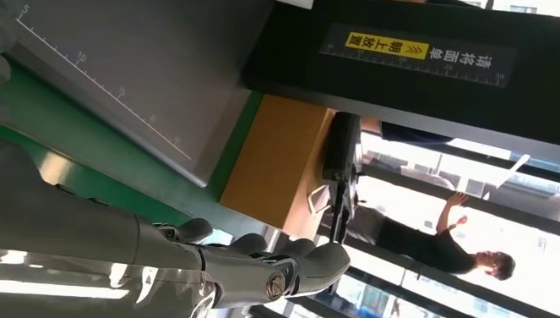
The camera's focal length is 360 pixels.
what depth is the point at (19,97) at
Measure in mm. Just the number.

253

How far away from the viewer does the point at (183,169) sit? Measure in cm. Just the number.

41.9

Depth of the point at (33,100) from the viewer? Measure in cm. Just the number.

26.4

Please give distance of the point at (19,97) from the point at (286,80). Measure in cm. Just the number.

28.7

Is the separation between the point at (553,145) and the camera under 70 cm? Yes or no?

Yes.

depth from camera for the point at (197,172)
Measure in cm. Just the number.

44.3

